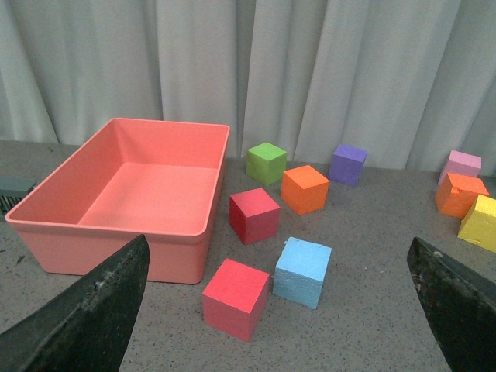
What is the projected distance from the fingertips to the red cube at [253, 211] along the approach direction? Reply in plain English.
Counting only the direction the gripper points, the red cube at [253, 211] is ahead of the jaw tips by 31 cm.
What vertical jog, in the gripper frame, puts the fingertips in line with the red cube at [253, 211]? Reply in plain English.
In the gripper frame, the vertical correction needed to align with the red cube at [253, 211] is 20 cm down.
